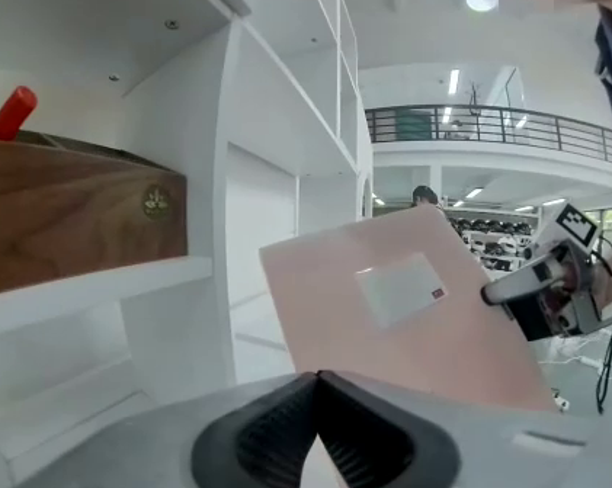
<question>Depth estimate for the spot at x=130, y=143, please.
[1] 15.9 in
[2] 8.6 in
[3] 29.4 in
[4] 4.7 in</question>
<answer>[2] 8.6 in</answer>
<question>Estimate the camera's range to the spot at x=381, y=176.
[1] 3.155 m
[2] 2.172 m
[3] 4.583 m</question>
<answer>[3] 4.583 m</answer>
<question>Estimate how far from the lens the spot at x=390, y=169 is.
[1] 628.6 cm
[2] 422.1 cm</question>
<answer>[2] 422.1 cm</answer>
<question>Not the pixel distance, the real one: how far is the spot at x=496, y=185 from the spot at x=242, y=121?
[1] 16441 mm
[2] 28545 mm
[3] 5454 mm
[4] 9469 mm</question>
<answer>[3] 5454 mm</answer>
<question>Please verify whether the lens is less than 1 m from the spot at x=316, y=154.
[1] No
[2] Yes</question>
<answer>[2] Yes</answer>
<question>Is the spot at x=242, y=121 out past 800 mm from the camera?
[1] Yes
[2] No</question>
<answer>[2] No</answer>
